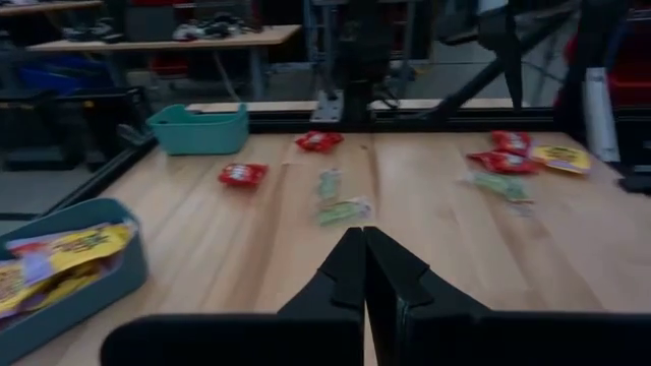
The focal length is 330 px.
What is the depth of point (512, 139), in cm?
52.9
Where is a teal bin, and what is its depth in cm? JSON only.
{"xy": [211, 133], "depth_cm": 53.1}
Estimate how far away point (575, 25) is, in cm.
49.7
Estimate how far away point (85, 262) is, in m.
0.29
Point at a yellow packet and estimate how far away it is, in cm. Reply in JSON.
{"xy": [568, 159], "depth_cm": 48.3}
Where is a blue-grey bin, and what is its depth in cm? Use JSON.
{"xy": [27, 333], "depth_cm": 25.0}
